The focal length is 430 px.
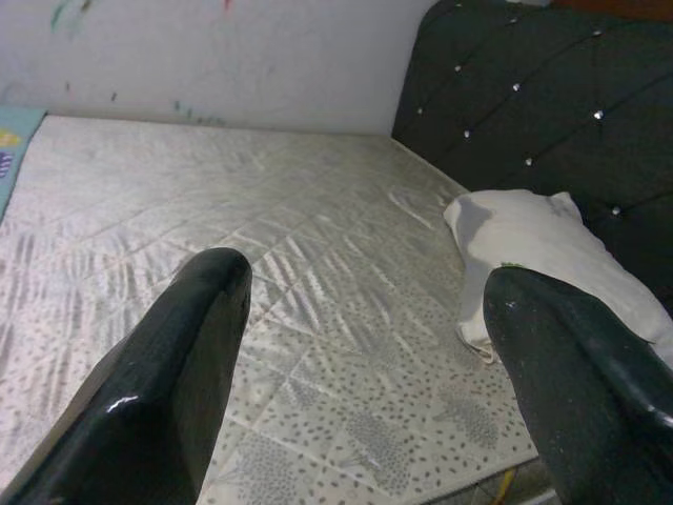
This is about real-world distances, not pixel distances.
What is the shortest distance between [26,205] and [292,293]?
0.55m

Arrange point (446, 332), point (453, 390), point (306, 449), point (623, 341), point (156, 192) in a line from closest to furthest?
point (623, 341)
point (306, 449)
point (453, 390)
point (446, 332)
point (156, 192)

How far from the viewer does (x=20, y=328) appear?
1.882ft

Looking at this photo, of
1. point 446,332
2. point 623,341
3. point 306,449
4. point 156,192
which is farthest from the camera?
point 156,192

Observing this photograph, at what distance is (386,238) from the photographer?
1.01 metres

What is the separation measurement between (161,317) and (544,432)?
0.07 m

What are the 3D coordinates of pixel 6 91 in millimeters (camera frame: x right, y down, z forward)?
(-923, -447, 1170)

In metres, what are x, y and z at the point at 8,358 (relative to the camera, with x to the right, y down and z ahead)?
(-0.418, 0.130, 0.534)

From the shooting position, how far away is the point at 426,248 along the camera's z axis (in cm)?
100.9

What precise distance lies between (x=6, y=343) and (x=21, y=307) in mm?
70

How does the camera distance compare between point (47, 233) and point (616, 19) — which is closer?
point (47, 233)

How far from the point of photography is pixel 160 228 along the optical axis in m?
0.84

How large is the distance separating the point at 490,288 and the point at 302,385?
524mm

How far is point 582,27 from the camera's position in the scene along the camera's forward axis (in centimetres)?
108.6

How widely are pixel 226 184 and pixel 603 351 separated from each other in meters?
1.07

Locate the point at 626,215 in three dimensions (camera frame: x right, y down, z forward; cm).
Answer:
(67.2, -9.2, 101.5)

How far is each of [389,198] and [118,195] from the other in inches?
27.21

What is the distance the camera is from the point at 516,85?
1.24 meters

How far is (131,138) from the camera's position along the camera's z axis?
119.4cm

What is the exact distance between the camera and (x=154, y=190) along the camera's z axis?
965 millimetres

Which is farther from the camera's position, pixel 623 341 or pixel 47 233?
pixel 47 233

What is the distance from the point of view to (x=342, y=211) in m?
1.08
